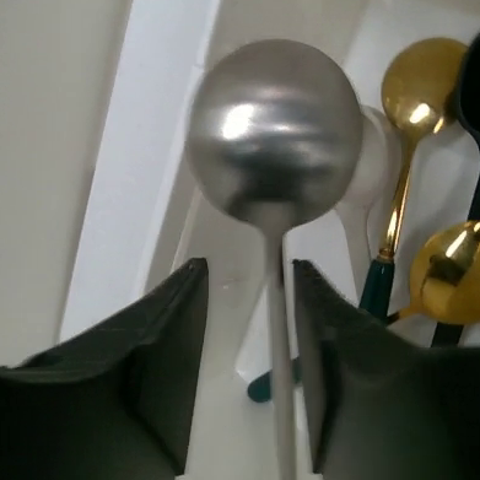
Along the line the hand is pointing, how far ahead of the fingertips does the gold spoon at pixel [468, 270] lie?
Along the tool axis, the gold spoon at pixel [468, 270] sits beyond the tool tip by 2.2 centimetres.

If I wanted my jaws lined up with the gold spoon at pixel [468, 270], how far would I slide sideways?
To be in line with the gold spoon at pixel [468, 270], the fingertips should slide 8.7 centimetres right.

